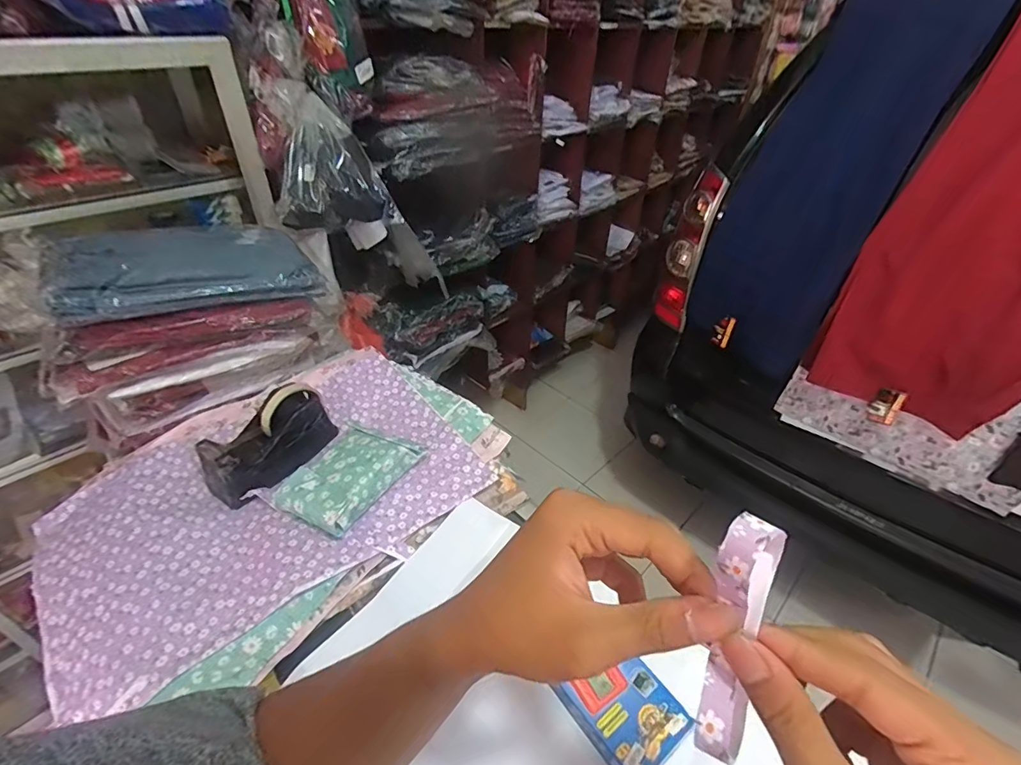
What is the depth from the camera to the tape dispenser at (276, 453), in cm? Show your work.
Edges: (207, 484), (323, 404)
Physical size across the view ≈ 17.8 cm
Apparent size = √((323 - 207)² + (484 - 404)²) = 141 px
Focal length ≈ 480 px
Distance from the camera = focal length · physical size / apparent size = 480 · 17.8 / 141 = 60.6 cm
